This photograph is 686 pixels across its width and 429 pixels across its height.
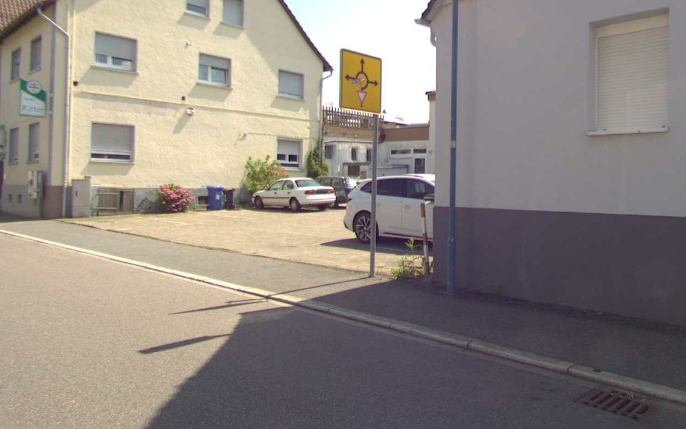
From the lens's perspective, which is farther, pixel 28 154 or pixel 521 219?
pixel 28 154

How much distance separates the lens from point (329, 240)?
1387cm

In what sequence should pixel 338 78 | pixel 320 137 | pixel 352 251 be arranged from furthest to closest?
pixel 320 137, pixel 352 251, pixel 338 78

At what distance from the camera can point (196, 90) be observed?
2512 centimetres

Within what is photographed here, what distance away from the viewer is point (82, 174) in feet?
73.1

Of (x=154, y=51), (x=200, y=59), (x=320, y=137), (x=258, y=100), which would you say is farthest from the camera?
(x=320, y=137)

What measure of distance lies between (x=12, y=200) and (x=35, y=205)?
137 inches

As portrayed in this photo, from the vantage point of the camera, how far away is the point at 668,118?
5.53m

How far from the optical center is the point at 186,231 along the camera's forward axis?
16.9m

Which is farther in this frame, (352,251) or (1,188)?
(1,188)

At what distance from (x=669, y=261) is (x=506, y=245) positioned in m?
1.97

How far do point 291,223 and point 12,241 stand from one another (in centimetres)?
763

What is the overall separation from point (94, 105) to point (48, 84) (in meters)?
1.75

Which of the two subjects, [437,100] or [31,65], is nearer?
[437,100]

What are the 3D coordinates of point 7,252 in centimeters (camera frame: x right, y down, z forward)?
(-699, 74, 1230)

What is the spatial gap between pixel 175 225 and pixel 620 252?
15.8 metres

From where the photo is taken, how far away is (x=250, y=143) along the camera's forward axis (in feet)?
89.1

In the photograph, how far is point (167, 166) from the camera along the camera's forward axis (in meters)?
24.5

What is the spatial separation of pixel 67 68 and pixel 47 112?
1795 millimetres

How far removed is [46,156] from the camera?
21999mm

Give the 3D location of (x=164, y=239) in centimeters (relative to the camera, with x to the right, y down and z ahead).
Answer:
(-458, 60, 1477)

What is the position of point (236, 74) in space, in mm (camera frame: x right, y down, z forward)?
(-5078, -6540, 26369)

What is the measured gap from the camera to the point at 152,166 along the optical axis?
24054 mm
